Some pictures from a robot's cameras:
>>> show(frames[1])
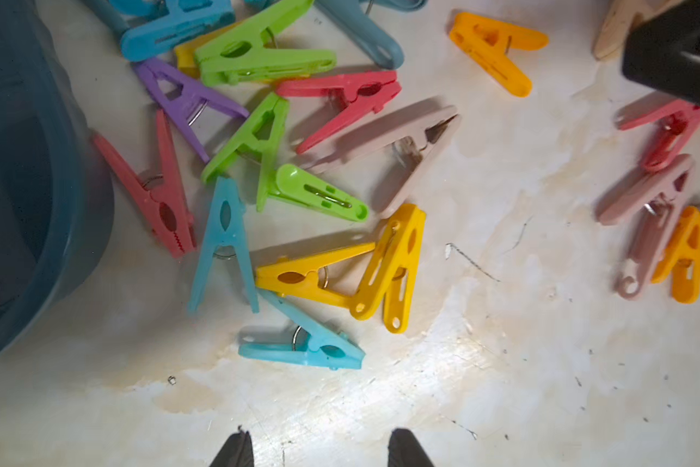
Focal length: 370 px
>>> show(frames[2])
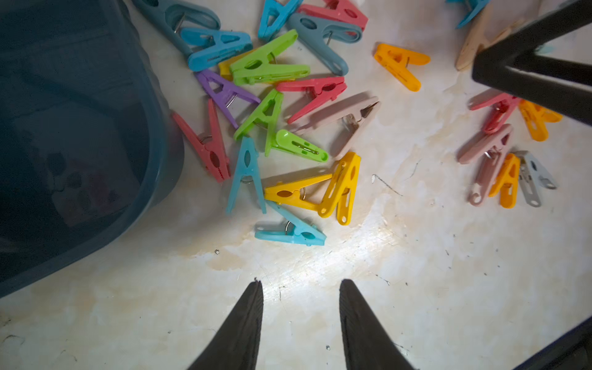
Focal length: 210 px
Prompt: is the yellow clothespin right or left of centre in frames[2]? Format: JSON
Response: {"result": "right"}

